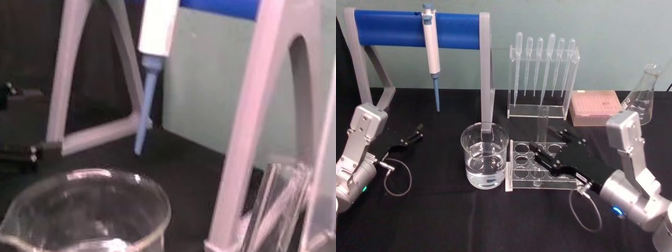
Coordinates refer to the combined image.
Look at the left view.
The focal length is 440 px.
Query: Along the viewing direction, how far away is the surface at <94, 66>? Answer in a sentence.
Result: The distance from the camera to the surface at <94, 66> is 100.8 cm.
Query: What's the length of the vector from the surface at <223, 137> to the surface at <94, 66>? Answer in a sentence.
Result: The real-world distance between the surface at <223, 137> and the surface at <94, 66> is approximately 33.5 cm.
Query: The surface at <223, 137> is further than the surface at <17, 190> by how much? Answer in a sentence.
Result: The camera's distance to the surface at <223, 137> is greater than its distance to the surface at <17, 190> by 52.7 cm.
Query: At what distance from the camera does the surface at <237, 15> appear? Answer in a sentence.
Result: The distance between the camera and the surface at <237, 15> comes out to 37.1 cm.
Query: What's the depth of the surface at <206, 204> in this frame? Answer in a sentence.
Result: The surface at <206, 204> appears at a camera distance of 49.1 cm.
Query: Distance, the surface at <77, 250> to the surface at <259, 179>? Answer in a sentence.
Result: A string stretched from the surface at <77, 250> to the surface at <259, 179> would measure 28.1 cm.
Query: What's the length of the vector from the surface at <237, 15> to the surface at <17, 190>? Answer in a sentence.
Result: The segment joining the surface at <237, 15> and the surface at <17, 190> has a length of 30.9 cm.
